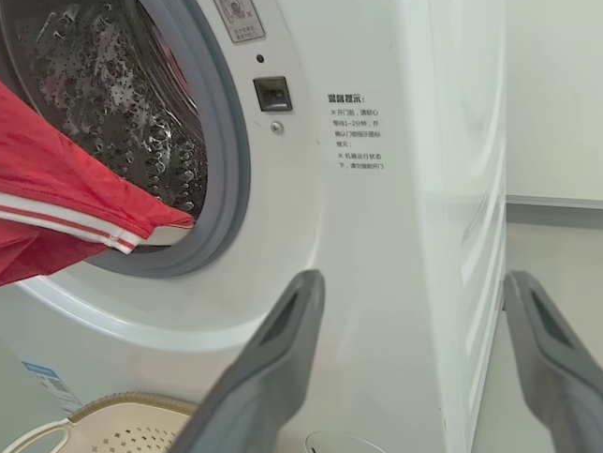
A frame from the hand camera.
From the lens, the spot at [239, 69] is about 327 millimetres away.
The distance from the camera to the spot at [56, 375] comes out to 681 millimetres.
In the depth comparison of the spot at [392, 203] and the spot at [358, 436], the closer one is the spot at [392, 203].
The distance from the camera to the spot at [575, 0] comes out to 725 millimetres.
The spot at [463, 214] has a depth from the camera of 416 millimetres.
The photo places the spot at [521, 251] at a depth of 911 millimetres.
